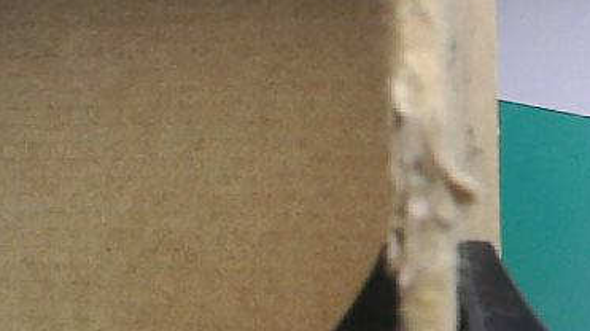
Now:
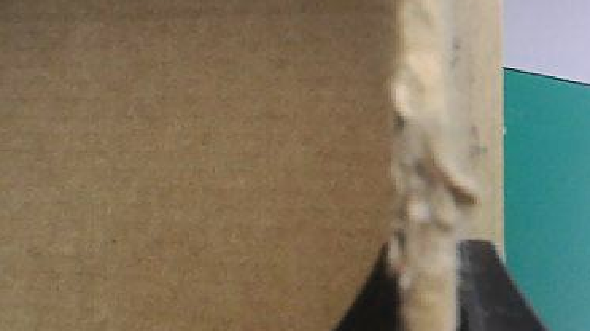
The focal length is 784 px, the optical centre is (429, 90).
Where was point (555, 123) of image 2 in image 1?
[585, 155]
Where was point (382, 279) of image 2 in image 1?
on the gripper
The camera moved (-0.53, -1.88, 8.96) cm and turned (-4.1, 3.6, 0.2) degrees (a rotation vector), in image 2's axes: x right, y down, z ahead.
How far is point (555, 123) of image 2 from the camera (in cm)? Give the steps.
In image 1: (585, 155)
Lens distortion: small
With the camera's turn undone = (585, 155) rotated by (4.1, -3.6, -0.2) degrees = (534, 98)
Shift in y = 98 − 123 = -25 px
Pixels from centre = 98 − 90 = 8 px
Depth = (focal length × move down − pixels from centre × move ahead) ÷ shift = (784 × (-1.88) − 8 × 8.96) ÷ (-25) = (-1473.92 − 71.68) ÷ (-25) = -1545.6 ÷ (-25) = 61.8 cm
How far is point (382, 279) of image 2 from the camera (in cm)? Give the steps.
In image 1: it moves with the camera, so can't triangulate
Estimated depth ≈ 10.3 cm
